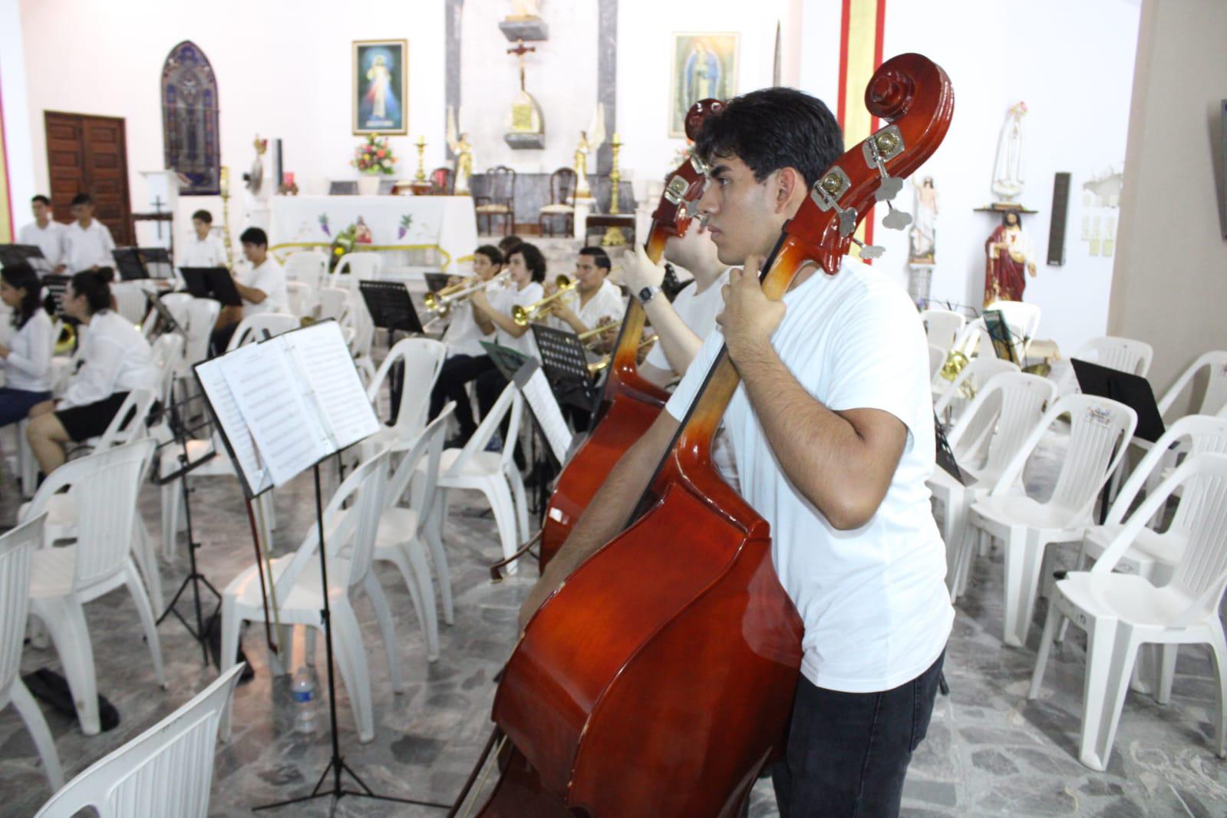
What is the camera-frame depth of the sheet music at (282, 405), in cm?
207.6
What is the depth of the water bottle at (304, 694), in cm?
271.7
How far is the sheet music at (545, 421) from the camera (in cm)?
345.9
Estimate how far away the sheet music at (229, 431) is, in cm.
206.8
